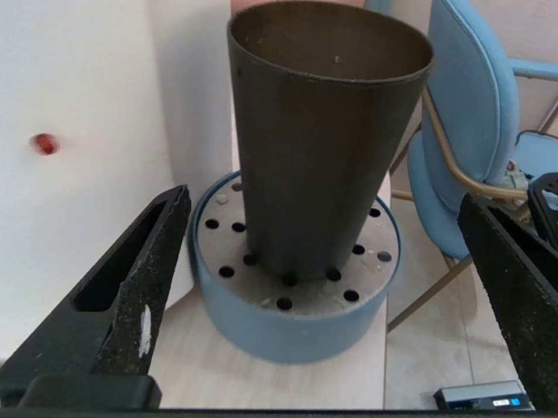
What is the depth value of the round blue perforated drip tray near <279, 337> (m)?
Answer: 0.200 metres
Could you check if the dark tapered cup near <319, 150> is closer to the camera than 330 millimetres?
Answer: yes
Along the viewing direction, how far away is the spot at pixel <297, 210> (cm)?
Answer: 17.2 centimetres
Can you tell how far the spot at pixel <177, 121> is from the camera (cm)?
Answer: 16.7 centimetres
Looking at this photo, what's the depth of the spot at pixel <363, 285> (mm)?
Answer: 206 millimetres
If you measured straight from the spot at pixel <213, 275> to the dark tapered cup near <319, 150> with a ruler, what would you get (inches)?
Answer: 3.8 inches
